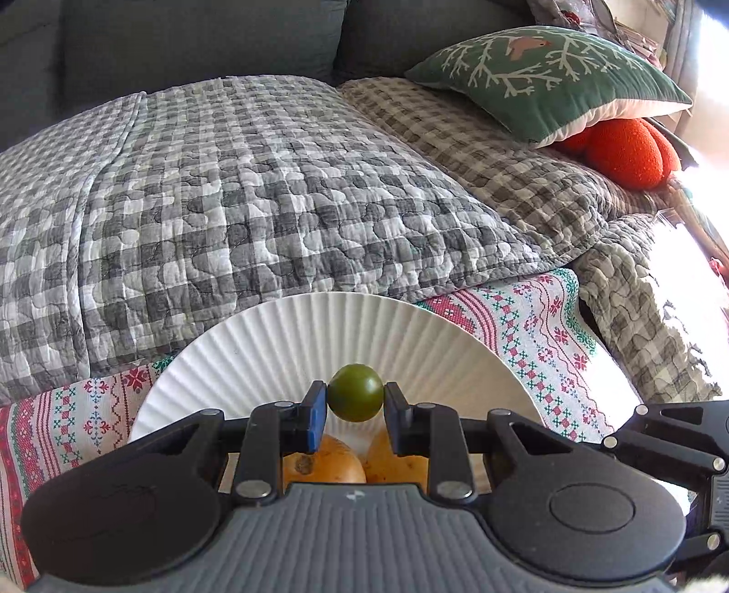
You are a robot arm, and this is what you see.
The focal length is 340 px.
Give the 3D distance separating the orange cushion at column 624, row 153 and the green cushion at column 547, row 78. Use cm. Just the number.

16.8

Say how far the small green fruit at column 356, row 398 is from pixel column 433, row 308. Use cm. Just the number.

11.0

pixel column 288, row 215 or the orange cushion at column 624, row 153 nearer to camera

pixel column 288, row 215

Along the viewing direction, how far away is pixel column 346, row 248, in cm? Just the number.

22.4

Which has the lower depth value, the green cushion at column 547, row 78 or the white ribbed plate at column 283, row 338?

white ribbed plate

